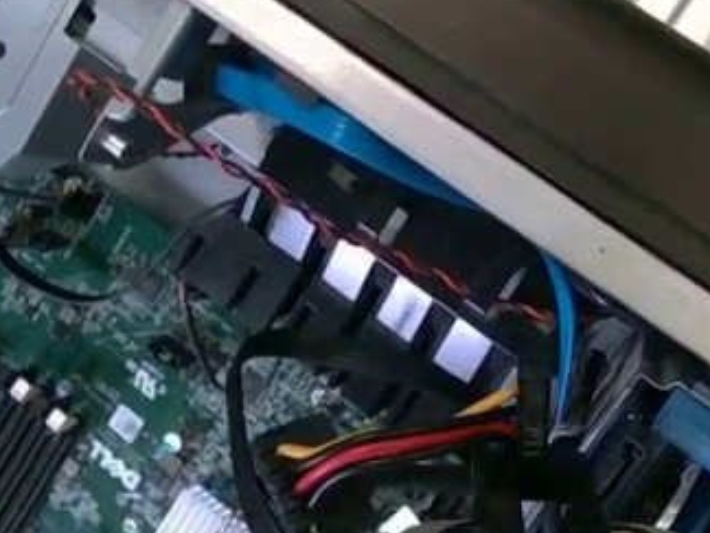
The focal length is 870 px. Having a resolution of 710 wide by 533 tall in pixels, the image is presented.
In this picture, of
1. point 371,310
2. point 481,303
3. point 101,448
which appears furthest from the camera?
point 101,448

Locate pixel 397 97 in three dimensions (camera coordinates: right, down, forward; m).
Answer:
(0.009, -0.033, 0.171)

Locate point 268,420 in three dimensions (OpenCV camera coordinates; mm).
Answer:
(-34, 61, 354)

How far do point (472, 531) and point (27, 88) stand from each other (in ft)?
0.74

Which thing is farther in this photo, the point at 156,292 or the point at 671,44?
the point at 156,292

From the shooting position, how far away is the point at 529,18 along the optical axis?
16.0cm

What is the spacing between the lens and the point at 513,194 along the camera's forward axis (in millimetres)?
163

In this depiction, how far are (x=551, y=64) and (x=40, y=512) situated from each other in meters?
0.32

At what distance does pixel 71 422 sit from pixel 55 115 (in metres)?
0.14

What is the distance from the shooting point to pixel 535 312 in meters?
0.23

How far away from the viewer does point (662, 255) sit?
15.4 centimetres

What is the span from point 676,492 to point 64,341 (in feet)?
0.93

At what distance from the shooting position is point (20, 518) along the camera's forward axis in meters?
0.39

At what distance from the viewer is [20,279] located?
0.37m

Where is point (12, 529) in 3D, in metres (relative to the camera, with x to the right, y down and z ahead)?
(-0.146, 0.113, 0.393)

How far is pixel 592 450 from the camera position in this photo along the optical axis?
0.18 m

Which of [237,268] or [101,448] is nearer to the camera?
[237,268]

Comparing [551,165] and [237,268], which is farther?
[237,268]

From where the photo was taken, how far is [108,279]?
0.38 meters

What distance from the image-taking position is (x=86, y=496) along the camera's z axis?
15.09 inches

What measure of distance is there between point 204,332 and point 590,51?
23.9cm

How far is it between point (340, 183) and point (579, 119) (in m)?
0.10

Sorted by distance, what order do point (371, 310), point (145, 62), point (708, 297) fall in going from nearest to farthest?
point (708, 297) → point (145, 62) → point (371, 310)
